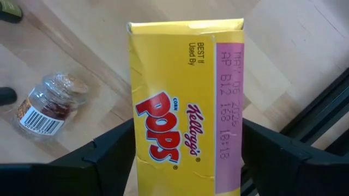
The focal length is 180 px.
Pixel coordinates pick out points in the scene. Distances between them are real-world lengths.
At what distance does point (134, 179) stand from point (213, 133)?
16.9 centimetres

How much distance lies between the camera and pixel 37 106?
0.478 ft

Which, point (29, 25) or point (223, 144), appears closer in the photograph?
point (223, 144)

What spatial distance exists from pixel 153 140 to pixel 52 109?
12.7 centimetres

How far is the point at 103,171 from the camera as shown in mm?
62

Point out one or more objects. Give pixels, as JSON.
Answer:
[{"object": "small glass jar", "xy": [48, 106]}]

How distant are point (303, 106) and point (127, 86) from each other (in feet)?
0.624

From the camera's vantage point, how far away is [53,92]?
15.1cm

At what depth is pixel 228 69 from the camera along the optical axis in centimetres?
6.1

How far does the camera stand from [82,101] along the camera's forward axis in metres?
0.166

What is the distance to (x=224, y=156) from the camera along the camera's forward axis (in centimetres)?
6.6

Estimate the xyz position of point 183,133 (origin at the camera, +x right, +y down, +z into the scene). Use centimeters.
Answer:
(0.4, 1.4, 6.5)

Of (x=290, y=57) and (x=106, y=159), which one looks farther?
(x=290, y=57)

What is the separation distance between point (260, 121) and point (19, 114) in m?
0.228

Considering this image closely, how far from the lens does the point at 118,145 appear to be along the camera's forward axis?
0.241ft

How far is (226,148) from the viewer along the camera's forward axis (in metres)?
0.066

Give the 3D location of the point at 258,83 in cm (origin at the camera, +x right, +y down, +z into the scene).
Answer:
(8.9, -1.4, 18.5)

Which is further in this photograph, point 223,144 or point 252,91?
point 252,91
